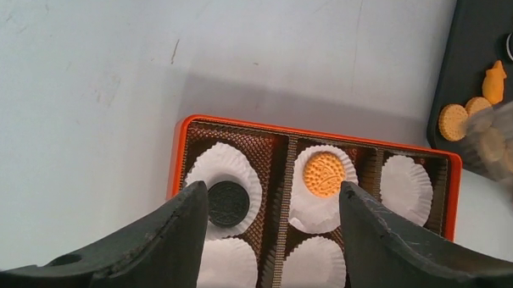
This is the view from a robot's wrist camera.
Operator: If this image is rotated 90 degrees clockwise, would the dark round cookie at column 228, row 198 end up below or above the gripper?
a: below
b: above
Robot: b
Operator: If you're looking at the round orange cookie at column 323, row 175 in the image and want to look at the dark round cookie at column 228, row 198 next, which way do you shift your gaze, left or right?
a: left
b: right
Robot: a
